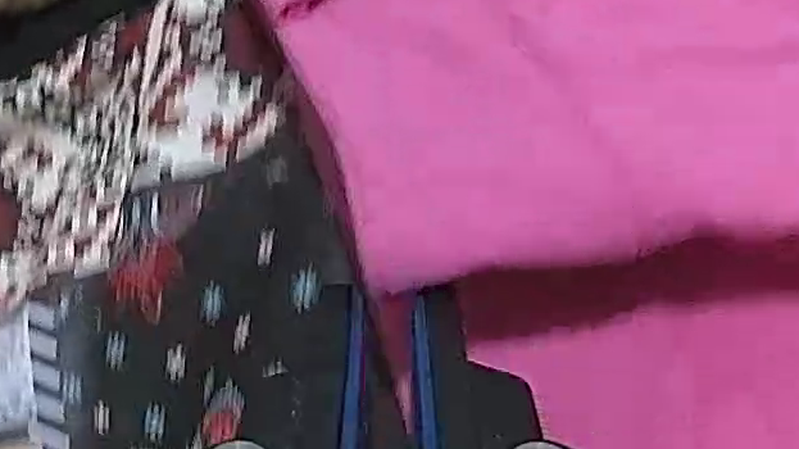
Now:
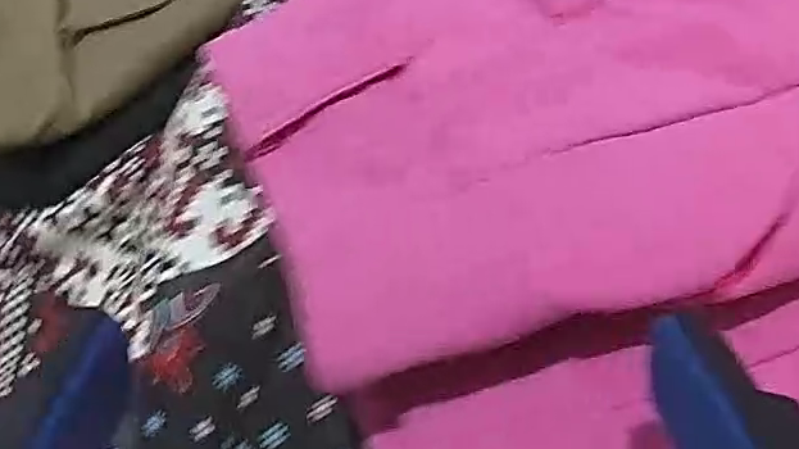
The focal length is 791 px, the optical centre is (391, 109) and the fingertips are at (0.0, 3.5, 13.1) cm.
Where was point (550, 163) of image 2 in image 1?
[644, 71]
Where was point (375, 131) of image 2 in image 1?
[440, 10]
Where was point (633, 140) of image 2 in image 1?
[730, 60]
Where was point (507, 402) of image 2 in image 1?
[579, 350]
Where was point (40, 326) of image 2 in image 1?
out of view
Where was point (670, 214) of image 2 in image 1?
[783, 142]
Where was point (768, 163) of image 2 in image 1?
out of view
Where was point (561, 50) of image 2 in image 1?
out of view
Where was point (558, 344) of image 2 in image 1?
[641, 286]
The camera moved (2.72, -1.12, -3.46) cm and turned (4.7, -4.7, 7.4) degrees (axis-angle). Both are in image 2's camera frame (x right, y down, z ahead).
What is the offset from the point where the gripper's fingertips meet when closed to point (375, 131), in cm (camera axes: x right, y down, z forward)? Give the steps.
Same point in image 1: (440, 10)
Lens distortion: small
Without the rotation = (440, 10) rotated by (-4.7, 4.7, -7.4) degrees = (496, 65)
Disparity in x = 496 - 375 = 121 px
Pixels from centre = 496 - 391 = 105 px
Depth = (focal length * move right - pixels from centre * move ahead) / disparity = (791 * 2.72 - 105 * (-3.46)) / 121 = (2151.52 - (-363.3)) / 121 = 2514.82 / 121 = 20.8 cm
Right of the camera = (x - centre x) * depth / focal length = (375 - 391) * 20.8 / 791 = -0.4 cm
Down from the camera = (y - centre y) * depth / focal length = (131 - 109) * 20.8 / 791 = 0.6 cm
From the fingertips = (right, down, depth) - fingertips = (-0.4, 0.6, 20.8) - (0.0, 3.5, 13.1) = (-0.4, -2.9, 7.7) cm
Between the fingers? no
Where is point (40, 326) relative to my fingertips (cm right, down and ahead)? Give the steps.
Same point in image 1: out of view, so can't triangulate
Depth by eye ≈ 31.3 cm
Right of the camera ≈ -15.4 cm
Down from the camera ≈ 9.5 cm
From the fingertips = (right, down, depth) - fingertips = (-15.4, 9.5, 31.3) - (0.0, 3.5, 13.1) = (-15.4, 6.0, 18.2) cm
Between the fingers? no
